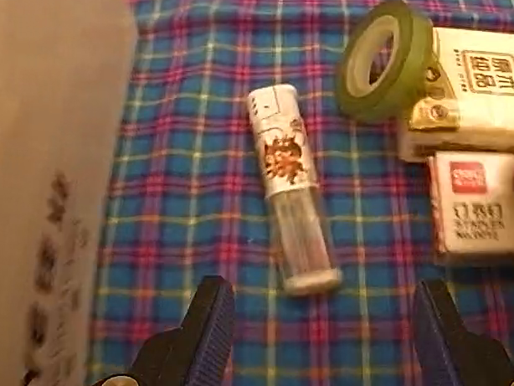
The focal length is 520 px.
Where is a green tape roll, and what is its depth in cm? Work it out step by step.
Location: (368, 99)
Opposite edges: (363, 121), (409, 8)
Apparent size = sqrt((409 - 363)**2 + (121 - 8)**2) = 122 px
True size ~ 4.4 cm
Depth = focal length * true size / apparent size = 520 * 4.4 / 122 = 18.8 cm
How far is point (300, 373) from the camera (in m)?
0.148
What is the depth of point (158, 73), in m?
0.210
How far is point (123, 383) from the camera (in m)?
0.073
